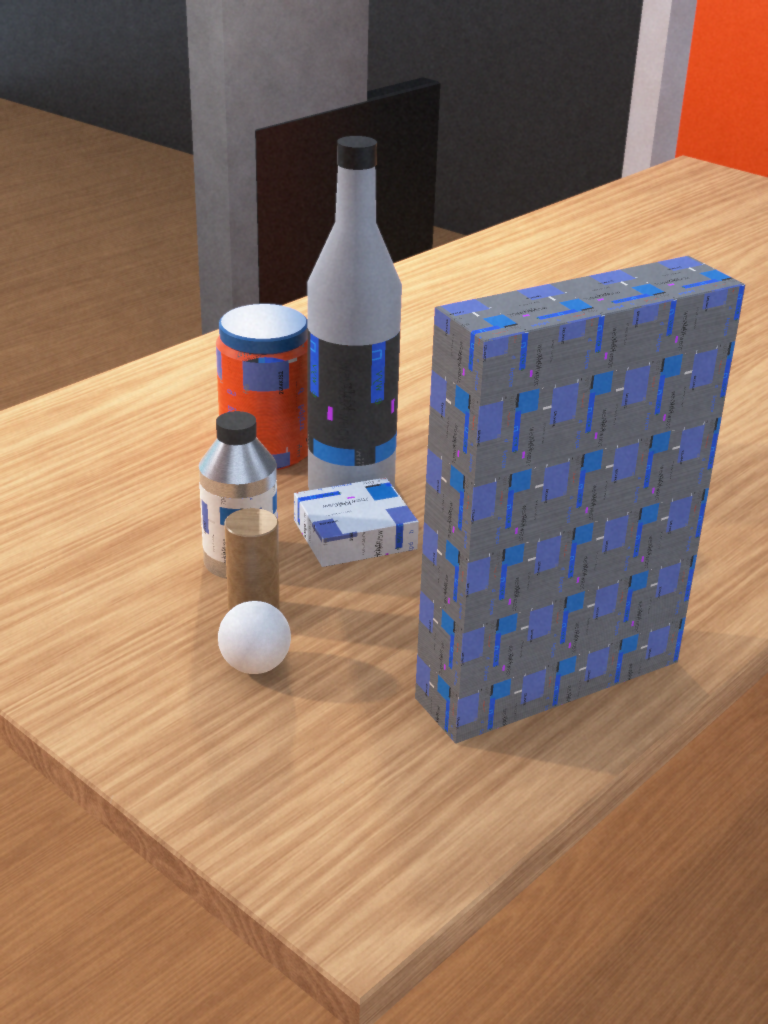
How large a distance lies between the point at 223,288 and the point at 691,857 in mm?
1189

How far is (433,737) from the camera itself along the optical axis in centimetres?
89.8

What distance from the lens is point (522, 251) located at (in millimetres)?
1669

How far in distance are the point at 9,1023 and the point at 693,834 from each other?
1.04 m

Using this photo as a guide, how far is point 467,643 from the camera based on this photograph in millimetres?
850

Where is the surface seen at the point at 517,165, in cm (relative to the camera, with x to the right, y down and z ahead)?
(40.5, -105.2, 408.7)

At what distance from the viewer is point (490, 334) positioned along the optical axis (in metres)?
0.75

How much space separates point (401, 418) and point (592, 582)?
44.0cm

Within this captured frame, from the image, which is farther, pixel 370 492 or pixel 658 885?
pixel 658 885

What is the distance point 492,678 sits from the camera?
879 millimetres

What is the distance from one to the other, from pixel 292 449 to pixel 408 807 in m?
0.43

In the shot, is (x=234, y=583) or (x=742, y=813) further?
(x=742, y=813)

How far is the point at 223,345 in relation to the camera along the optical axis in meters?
1.15

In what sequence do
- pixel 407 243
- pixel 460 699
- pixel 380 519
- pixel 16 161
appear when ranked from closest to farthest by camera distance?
pixel 460 699
pixel 380 519
pixel 407 243
pixel 16 161

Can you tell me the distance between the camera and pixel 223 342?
3.755 ft

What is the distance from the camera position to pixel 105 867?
199.8cm

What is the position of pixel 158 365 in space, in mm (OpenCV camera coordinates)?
(-229, -149, 1367)
